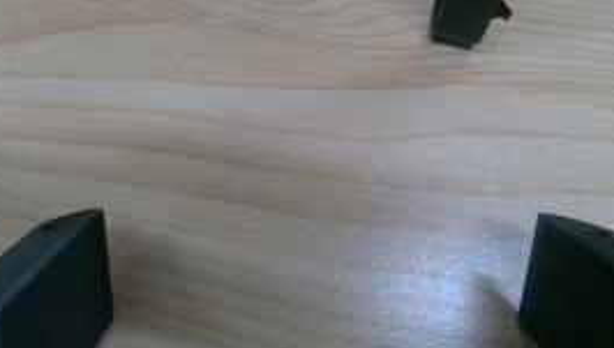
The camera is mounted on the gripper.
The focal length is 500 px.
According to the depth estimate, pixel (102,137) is 6 cm from the camera.
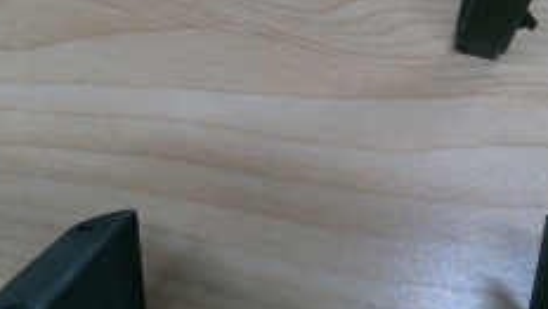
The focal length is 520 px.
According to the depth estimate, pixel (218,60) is 7 cm from the camera.
